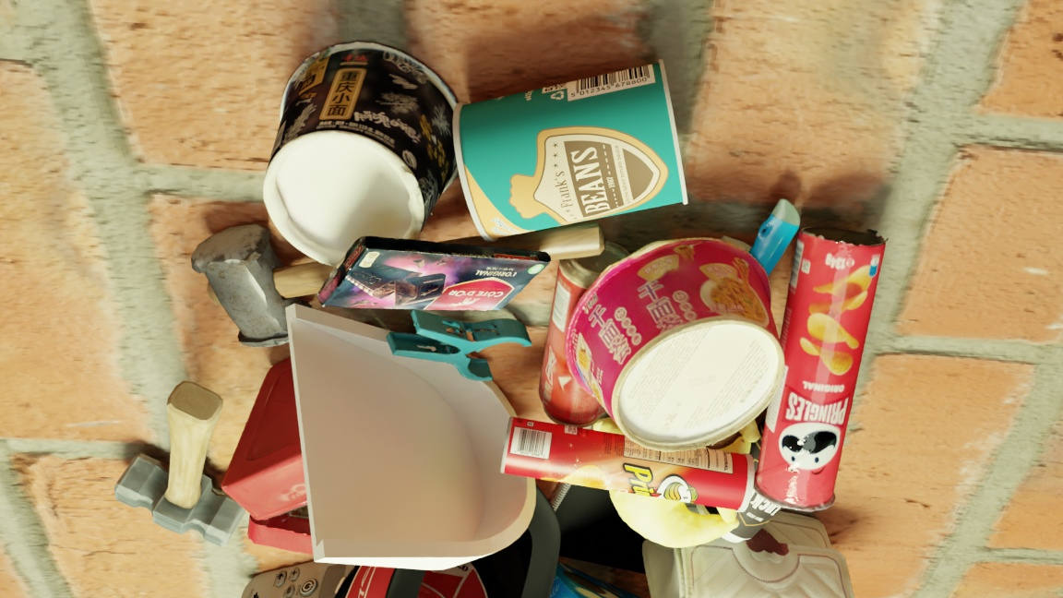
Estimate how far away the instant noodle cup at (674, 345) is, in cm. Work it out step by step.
Edges: (564, 349), (782, 349)
True size across the view ≈ 17.1 cm
Size in pixels = 782 − 564 = 218 px
Focal length ≈ 850 px
Depth = focal length × true size / size in pixels = 850 × 17.1 / 218 = 66.7 cm
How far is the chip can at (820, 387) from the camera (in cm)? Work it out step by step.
Edges: (843, 229), (788, 507)
True size across the view ≈ 23.5 cm
Size in pixels = √((843 − 788)² + (507 − 229)²) = 283 px
Depth = focal length × true size / size in pixels = 850 × 23.5 / 283 = 70.6 cm
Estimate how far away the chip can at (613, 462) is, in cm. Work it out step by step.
Edges: (506, 445), (753, 485)
True size across the view ≈ 21.9 cm
Size in pixels = √((753 − 506)² + (485 − 445)²) = 250 px
Depth = focal length × true size / size in pixels = 850 × 21.9 / 250 = 74.5 cm
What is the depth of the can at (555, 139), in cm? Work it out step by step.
Edges: (457, 171), (676, 131)
True size across the view ≈ 15.6 cm
Size in pixels = √((676 − 457)² + (171 − 131)²) = 223 px
Depth = focal length × true size / size in pixels = 850 × 15.6 / 223 = 59.5 cm
